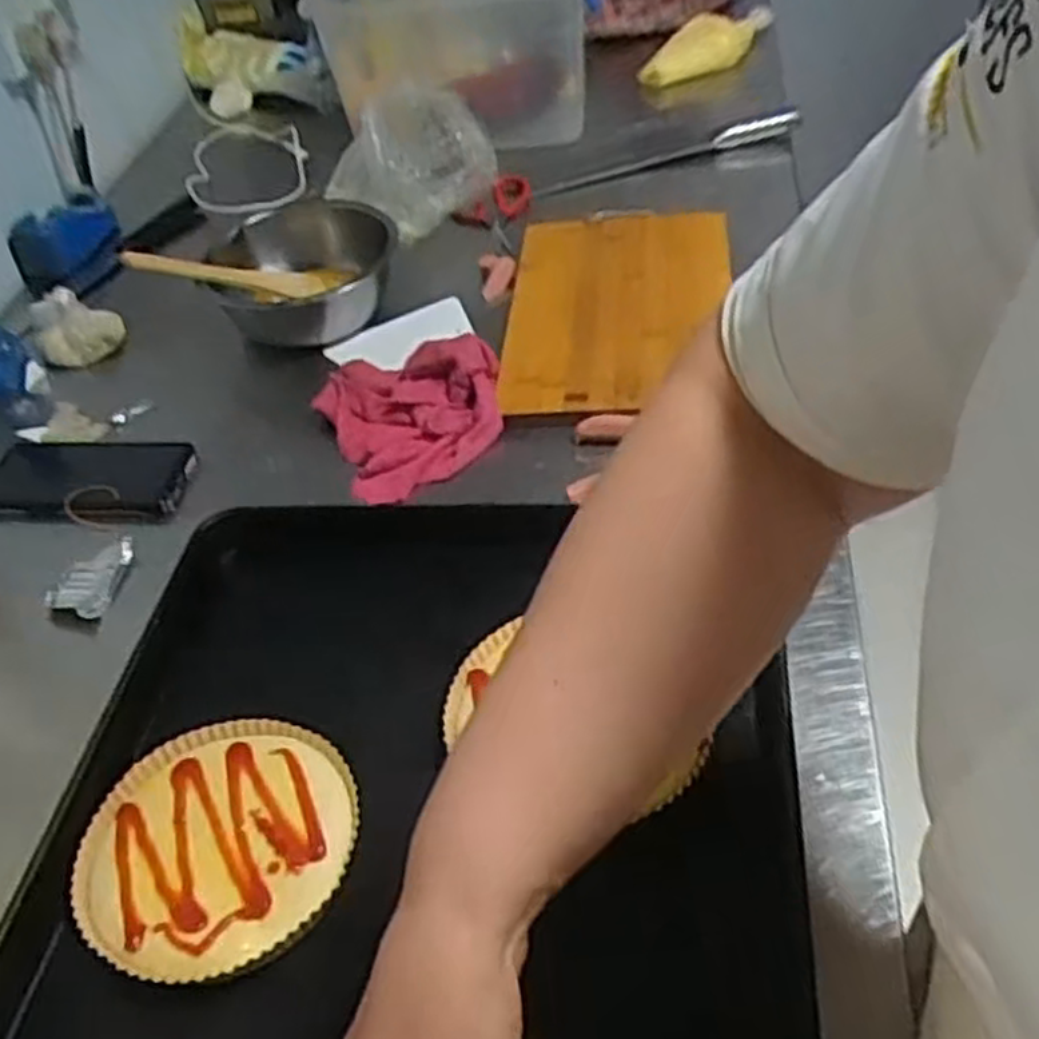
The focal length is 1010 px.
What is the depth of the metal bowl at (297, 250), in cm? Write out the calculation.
Endpoints: (211, 253), (393, 253)
True size ≈ 16.9 cm
Apparent size = 393 - 211 = 182 px
Distance from the camera = focal length * true size / apparent size = 1010 * 16.9 / 182 = 93.8 cm
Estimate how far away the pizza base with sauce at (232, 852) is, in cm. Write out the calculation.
Endpoints: (76, 852), (352, 852)
True size ≈ 14.6 cm
Apparent size = 352 - 76 = 276 px
Distance from the camera = focal length * true size / apparent size = 1010 * 14.6 / 276 = 53.4 cm
